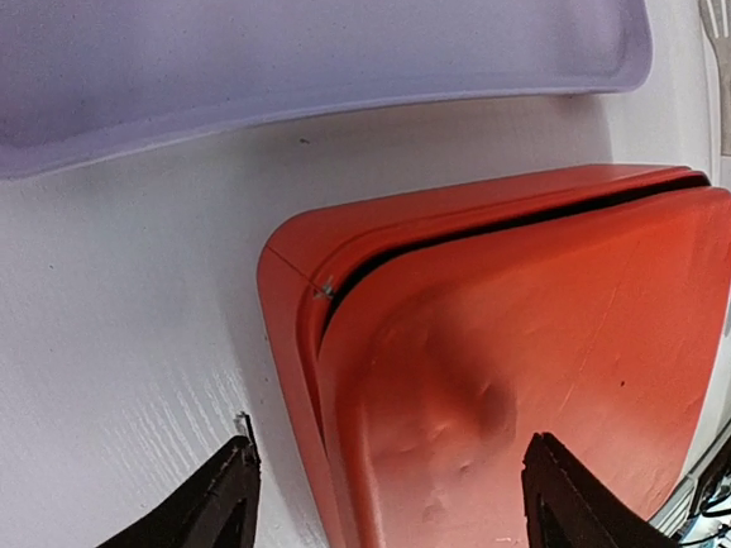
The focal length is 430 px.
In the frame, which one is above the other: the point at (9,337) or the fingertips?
the point at (9,337)
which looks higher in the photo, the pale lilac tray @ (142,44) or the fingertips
the pale lilac tray @ (142,44)
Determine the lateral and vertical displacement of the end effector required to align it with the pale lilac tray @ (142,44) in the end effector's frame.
left 2.9 in / up 3.7 in
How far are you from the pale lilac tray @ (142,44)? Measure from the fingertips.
5.3 in
